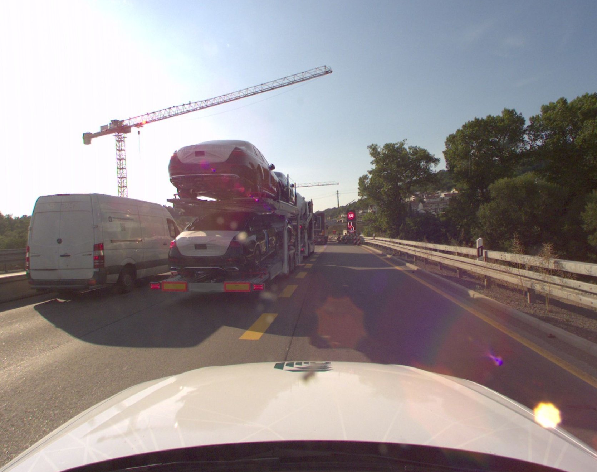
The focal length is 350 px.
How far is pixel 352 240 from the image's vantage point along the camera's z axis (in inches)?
1890

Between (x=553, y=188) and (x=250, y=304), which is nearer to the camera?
(x=250, y=304)

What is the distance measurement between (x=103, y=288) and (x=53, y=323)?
246 centimetres

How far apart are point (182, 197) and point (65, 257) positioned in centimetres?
292

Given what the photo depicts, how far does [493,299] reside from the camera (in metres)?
6.72

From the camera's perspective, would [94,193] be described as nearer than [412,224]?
Yes

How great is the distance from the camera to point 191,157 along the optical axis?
272 inches

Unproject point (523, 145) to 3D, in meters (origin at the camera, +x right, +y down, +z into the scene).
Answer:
(45.52, -18.21, 70.20)

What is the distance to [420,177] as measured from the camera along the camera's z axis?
256 ft

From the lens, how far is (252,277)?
7.63 metres

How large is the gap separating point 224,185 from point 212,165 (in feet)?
3.82

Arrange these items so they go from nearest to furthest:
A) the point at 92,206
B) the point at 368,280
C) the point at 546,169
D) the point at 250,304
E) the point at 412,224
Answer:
the point at 250,304, the point at 92,206, the point at 368,280, the point at 546,169, the point at 412,224

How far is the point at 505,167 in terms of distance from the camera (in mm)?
64679

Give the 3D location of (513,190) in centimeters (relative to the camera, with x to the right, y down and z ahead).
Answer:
(3628, -757, 5862)

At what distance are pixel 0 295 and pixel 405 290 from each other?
9682 millimetres

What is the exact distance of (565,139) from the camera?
6368 cm

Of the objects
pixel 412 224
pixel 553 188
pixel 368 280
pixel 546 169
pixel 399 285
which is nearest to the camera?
pixel 399 285

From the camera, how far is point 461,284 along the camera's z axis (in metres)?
8.92

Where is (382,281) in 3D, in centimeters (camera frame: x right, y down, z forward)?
(249, 132, 1028)

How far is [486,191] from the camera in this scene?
7273 cm

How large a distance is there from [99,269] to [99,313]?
1.88m

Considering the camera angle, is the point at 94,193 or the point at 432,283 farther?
the point at 432,283

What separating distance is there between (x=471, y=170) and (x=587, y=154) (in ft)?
57.5
